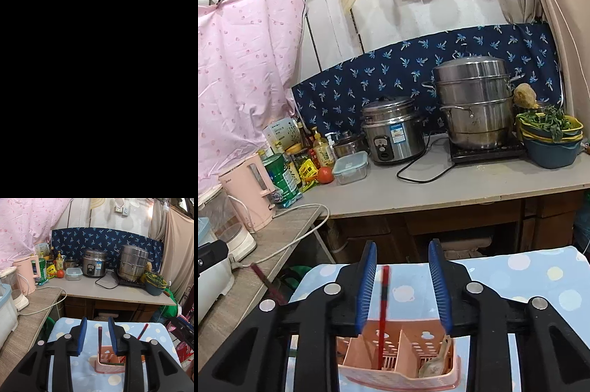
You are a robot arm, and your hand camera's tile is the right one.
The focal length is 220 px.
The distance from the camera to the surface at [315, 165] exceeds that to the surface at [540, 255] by 67.2 centimeters.
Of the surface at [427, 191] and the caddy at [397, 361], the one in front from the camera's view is the caddy at [397, 361].
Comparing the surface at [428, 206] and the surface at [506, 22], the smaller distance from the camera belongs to the surface at [428, 206].
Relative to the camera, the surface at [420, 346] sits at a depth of 24.5 centimeters.
